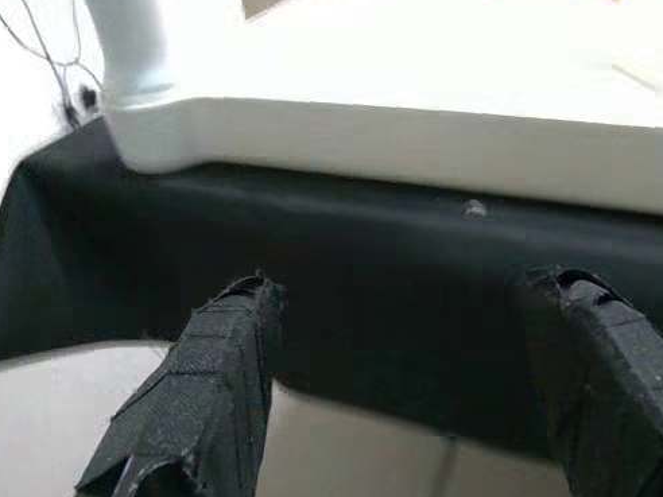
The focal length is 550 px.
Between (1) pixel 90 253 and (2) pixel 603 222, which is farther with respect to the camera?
(1) pixel 90 253

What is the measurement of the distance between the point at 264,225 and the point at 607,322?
0.519 feet

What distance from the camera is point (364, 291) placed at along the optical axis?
21.1 cm

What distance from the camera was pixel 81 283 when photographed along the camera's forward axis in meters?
0.28

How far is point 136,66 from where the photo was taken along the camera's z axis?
0.699ft

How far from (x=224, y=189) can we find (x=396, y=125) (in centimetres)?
7.6

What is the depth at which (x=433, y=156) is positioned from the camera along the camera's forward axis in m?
0.20

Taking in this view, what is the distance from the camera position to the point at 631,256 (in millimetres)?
168

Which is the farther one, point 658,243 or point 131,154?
point 131,154

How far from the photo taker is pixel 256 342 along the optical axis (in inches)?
3.38

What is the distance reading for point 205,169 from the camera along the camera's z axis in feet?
0.78

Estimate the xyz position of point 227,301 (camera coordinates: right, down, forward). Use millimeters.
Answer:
(-17, 9, 92)

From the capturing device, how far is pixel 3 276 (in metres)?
0.26

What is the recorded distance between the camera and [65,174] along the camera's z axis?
0.25 m

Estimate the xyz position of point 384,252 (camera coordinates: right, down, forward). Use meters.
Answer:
(0.020, 0.001, 0.200)

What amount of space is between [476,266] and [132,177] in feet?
0.50

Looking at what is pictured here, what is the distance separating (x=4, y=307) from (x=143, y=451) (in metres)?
0.24

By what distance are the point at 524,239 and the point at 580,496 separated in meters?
0.11

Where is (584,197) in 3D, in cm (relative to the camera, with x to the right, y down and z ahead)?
(8.8, -1.8, 18.5)

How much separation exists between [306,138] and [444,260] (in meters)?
0.07
